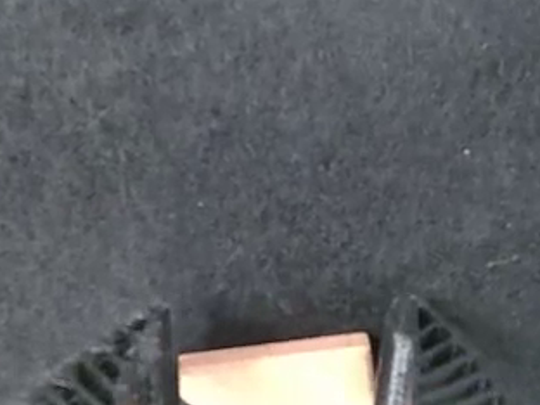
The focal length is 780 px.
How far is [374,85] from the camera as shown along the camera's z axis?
0.123 meters

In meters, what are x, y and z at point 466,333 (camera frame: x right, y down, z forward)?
(0.031, 0.021, 0.127)

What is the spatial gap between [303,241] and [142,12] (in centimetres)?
4.4

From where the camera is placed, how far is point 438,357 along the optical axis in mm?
112

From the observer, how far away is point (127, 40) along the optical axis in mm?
124

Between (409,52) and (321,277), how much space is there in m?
0.038

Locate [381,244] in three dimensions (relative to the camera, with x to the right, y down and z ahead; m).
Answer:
(0.018, 0.007, 0.126)

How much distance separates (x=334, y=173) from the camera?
125 mm

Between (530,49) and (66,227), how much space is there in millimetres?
78

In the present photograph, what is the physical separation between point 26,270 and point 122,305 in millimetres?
17

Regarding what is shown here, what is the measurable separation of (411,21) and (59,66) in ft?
0.181

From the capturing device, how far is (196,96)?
0.124m

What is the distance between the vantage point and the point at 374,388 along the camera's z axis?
0.123 m

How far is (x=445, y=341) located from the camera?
4.44 inches

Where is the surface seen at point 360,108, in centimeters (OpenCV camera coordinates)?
(1.4, -1.5, 12.4)

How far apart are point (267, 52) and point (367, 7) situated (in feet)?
0.054

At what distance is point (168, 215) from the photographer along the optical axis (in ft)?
0.415

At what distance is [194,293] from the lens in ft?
0.419
